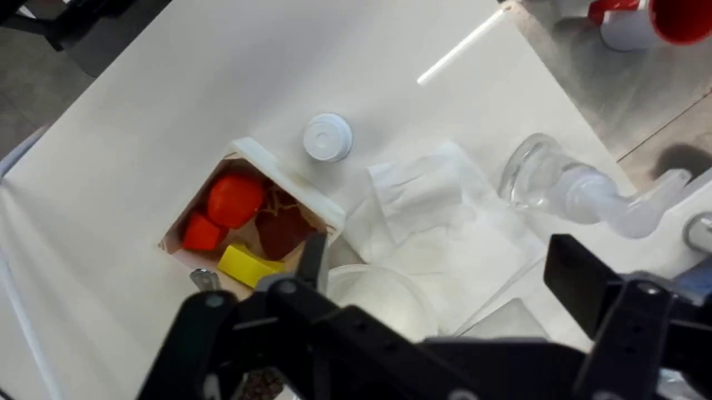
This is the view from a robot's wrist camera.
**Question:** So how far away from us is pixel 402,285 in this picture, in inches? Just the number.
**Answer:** 17.8

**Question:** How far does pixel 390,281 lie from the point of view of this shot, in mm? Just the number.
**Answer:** 452

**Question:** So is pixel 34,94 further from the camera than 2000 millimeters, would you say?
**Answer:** No.

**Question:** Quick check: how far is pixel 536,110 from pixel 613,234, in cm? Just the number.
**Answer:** 16.7

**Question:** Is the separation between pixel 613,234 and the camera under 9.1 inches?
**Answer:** No.

